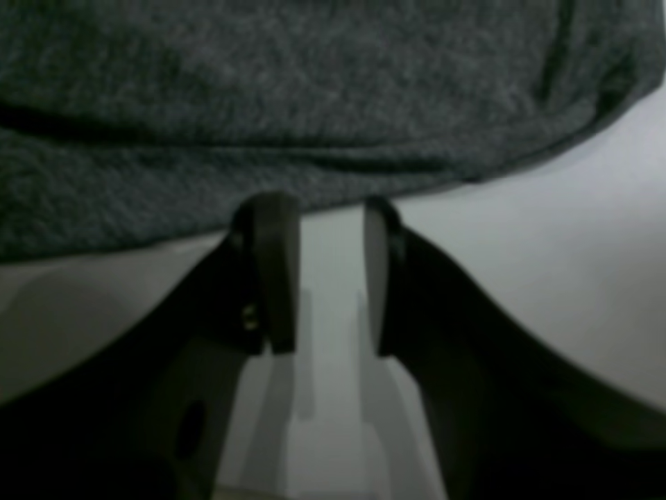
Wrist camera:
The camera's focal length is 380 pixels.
### The surface at x=427, y=354 is less than 1.4 inches from camera, true? Answer yes or no.
No.

### The surface at x=54, y=161 is less than 2.7 inches from camera, true? Answer yes or no.
No.

### The surface at x=446, y=59 is less than 2 inches from camera, true? Answer yes or no.
No.

### The surface at x=444, y=106 is less than 4 inches from camera, true? Answer yes or no.
No.

### The surface at x=211, y=380 is less than 6.1 inches from camera, true? Answer yes or no.
Yes.

### The surface at x=40, y=235 is less than 12 inches from camera, true? Answer yes or no.
Yes.

### What depth does the camera see the surface at x=184, y=195 at in inches?
~5.7 inches.

### how far between the surface at x=184, y=195 and the surface at x=427, y=354
Measure in inches.
~4.3 inches.

